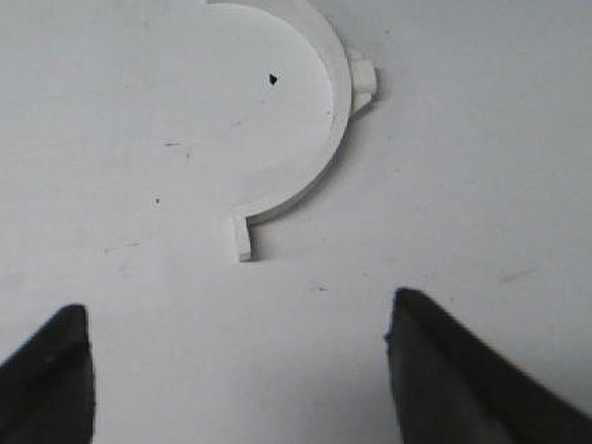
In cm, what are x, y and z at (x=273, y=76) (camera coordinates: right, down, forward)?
(-1.1, -7.0, 32.6)

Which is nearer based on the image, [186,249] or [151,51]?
[186,249]

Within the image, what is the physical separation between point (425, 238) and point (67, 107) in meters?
0.18

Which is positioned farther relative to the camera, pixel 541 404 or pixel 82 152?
pixel 82 152

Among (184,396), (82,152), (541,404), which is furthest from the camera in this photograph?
(82,152)

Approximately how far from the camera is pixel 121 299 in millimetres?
299

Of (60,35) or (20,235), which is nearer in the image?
(20,235)

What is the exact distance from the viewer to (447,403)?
9.6 cm

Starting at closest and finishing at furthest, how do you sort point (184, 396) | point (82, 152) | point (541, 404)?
point (541, 404) < point (184, 396) < point (82, 152)

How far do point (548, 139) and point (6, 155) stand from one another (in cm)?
25.2

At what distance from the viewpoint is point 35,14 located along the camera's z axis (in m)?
0.33

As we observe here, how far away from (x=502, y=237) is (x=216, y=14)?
0.17 m

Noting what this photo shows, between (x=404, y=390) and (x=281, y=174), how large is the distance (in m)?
0.21

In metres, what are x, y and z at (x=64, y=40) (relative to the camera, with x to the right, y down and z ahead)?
(-0.114, -0.089, 0.324)

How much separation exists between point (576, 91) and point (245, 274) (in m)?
0.18

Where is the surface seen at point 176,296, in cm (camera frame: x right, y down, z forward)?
(-5.3, 3.3, 30.0)

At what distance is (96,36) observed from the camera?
0.33m

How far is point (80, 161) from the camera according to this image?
31.1 cm

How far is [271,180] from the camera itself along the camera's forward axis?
31.5 cm

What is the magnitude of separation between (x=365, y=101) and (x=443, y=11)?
67 millimetres

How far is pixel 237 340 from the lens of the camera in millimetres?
298

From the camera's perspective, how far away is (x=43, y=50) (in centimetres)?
32.2

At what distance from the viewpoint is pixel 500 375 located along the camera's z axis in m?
0.09
